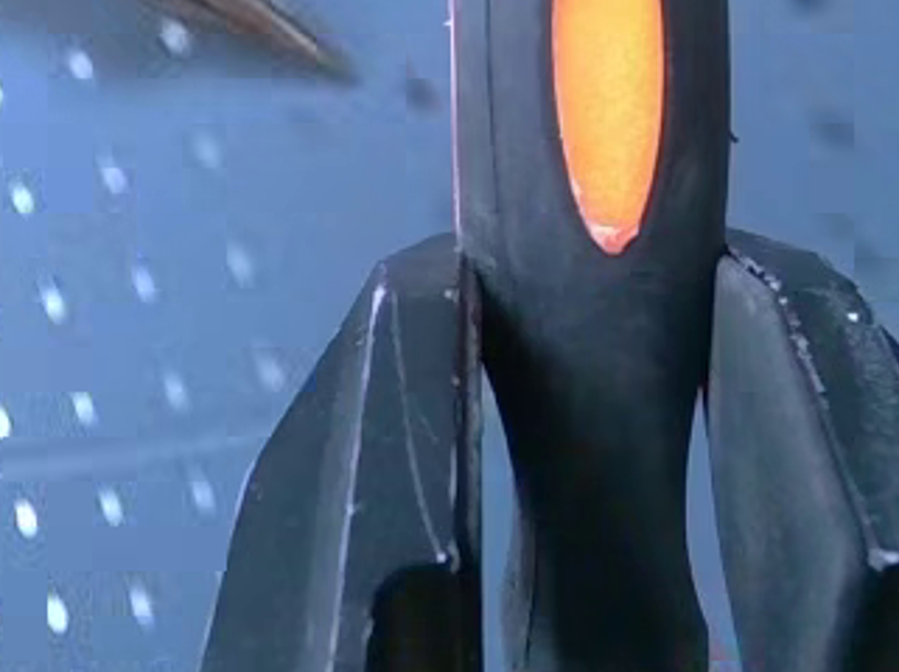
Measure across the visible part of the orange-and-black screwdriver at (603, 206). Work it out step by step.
Physical size ≈ 2.2 cm
Edges: (458, 209), (724, 204)
Apparent size = √((724 − 458)² + (209 − 204)²) = 266 px
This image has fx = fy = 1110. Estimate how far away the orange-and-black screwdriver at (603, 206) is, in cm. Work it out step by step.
Depth = focal length × physical size / apparent size = 1110 × 2.2 / 266 = 9.2 cm
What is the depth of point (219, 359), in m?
0.22
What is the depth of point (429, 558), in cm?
6.4
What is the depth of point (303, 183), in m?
0.21
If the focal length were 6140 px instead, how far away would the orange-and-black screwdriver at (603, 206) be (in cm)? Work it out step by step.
Depth = focal length × physical size / apparent size = 6140 × 2.2 / 266 = 50.8 cm
